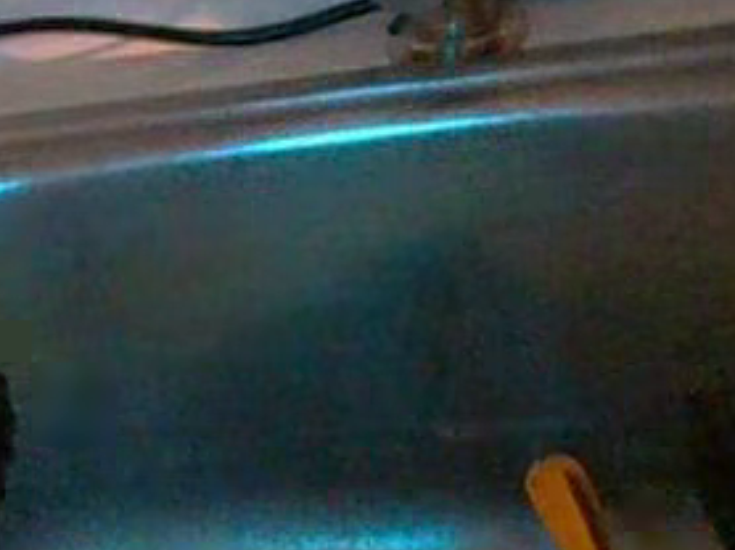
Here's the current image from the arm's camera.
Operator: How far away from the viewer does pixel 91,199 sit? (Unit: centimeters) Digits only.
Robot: 33.6
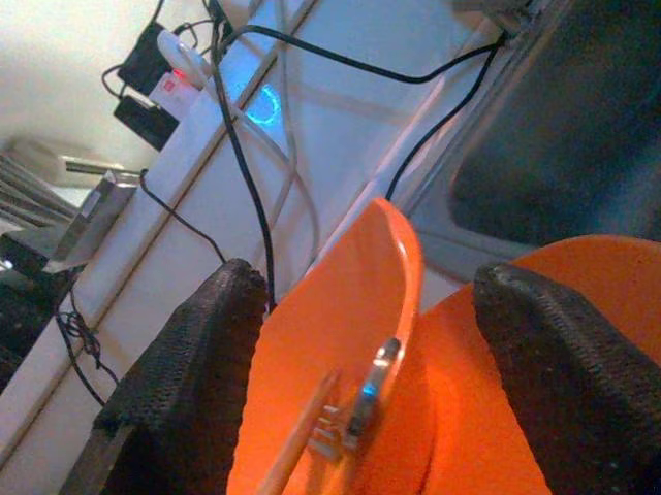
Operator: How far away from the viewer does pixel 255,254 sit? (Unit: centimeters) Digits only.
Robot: 46.2
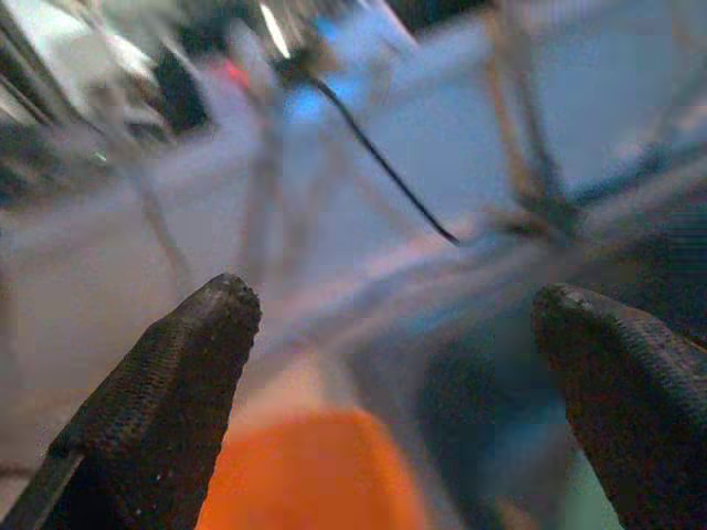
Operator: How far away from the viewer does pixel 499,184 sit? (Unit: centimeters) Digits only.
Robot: 48.3
